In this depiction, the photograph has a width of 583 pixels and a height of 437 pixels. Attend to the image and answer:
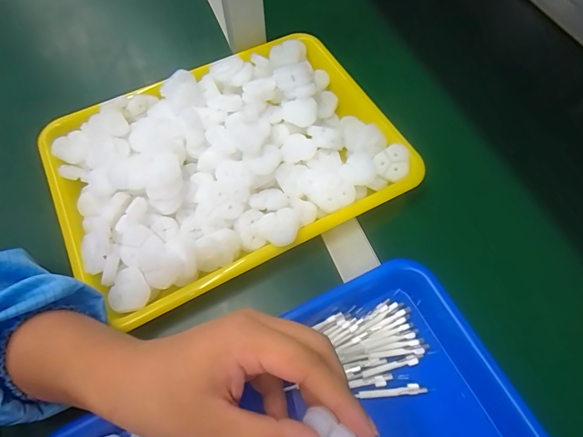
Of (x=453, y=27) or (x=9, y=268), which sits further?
(x=453, y=27)

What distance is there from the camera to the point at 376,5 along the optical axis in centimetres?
78.0

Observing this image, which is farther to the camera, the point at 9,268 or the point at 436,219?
the point at 436,219

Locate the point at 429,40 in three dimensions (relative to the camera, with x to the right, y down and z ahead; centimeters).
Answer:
(33.1, -42.9, 87.2)

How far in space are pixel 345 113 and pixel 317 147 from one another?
7.6cm

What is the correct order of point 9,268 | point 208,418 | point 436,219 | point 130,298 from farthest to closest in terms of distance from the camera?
1. point 436,219
2. point 130,298
3. point 9,268
4. point 208,418

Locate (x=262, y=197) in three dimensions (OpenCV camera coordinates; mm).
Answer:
(-28, -20, 344)

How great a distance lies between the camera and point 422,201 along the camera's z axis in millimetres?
1248

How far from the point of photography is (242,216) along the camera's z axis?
1.100 ft

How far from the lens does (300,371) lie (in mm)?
197

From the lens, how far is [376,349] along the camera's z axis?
29.1 centimetres

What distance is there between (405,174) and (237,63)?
214mm

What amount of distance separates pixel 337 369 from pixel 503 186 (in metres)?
1.153

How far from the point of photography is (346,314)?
12.15 inches

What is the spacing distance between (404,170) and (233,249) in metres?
0.184

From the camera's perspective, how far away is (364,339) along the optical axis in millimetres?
292

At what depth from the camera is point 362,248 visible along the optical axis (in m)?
0.362

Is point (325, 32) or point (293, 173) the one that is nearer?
point (293, 173)

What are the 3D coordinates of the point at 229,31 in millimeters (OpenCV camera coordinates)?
(-86, -260, 504)

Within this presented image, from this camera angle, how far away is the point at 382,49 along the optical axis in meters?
0.887

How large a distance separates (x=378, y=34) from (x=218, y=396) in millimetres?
870

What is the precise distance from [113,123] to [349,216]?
0.262 m

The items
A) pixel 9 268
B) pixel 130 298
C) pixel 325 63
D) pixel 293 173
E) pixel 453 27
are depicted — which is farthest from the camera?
pixel 453 27
